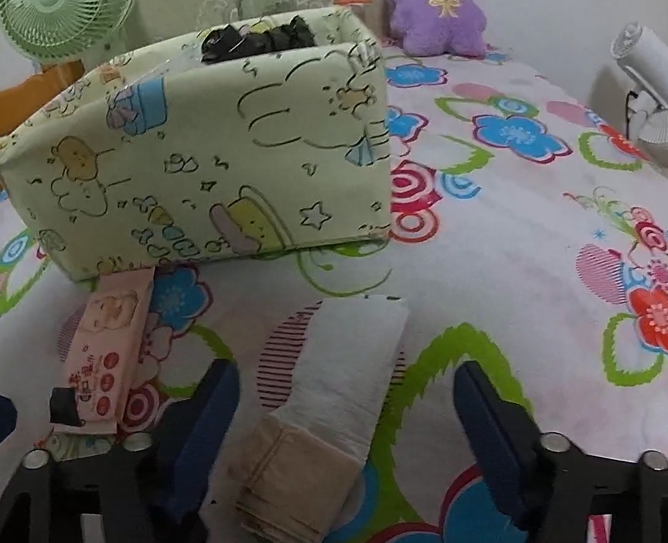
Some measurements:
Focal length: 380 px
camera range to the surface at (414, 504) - 10 centimetres
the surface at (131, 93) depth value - 12 centimetres
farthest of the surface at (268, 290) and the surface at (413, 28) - the surface at (413, 28)
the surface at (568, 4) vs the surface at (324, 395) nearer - the surface at (324, 395)
